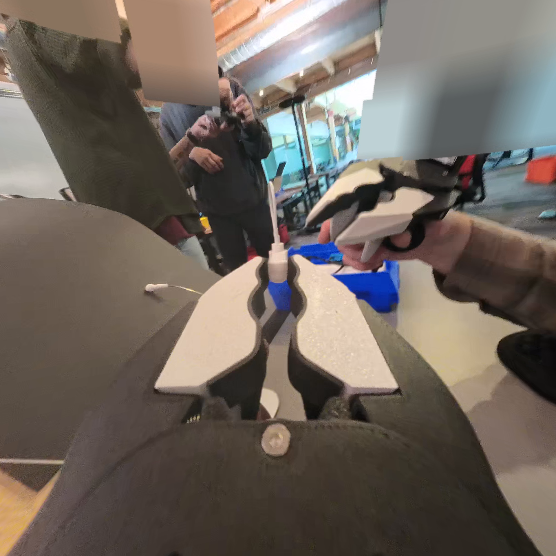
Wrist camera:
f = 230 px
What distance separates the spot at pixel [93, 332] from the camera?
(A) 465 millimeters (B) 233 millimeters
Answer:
(B)
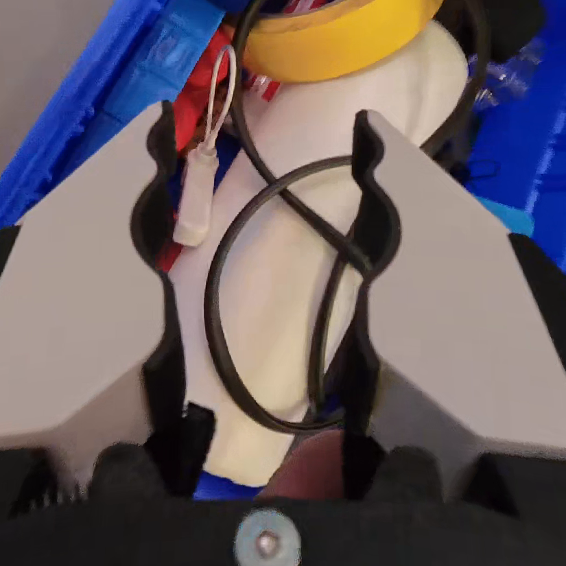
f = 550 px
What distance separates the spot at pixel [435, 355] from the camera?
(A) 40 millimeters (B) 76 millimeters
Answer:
(B)
